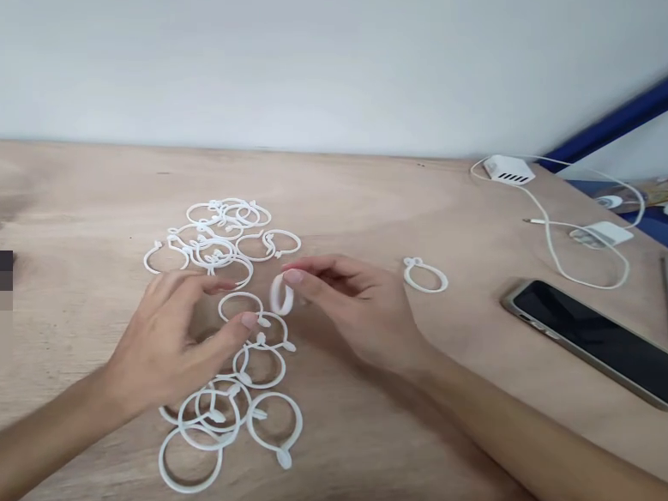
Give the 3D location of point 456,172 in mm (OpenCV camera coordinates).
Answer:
(195, -181, 589)

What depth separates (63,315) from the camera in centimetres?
16.7

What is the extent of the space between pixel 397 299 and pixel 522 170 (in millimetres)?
540

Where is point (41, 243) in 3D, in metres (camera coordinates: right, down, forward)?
(-0.301, -0.009, 0.191)

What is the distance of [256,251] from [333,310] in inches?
6.02

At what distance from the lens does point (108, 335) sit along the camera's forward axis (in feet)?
0.582

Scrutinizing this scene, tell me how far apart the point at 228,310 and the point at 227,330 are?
0.296 ft

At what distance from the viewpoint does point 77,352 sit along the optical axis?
0.160 meters

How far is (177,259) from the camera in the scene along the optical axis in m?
0.256

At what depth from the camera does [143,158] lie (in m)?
0.322

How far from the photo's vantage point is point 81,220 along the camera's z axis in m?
0.226

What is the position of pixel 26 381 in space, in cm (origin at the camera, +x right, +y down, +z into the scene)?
(-22.1, 13.5, 13.1)

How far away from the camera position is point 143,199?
0.280 metres

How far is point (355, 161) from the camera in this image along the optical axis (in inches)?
19.98

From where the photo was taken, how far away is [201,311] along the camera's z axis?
22.9cm
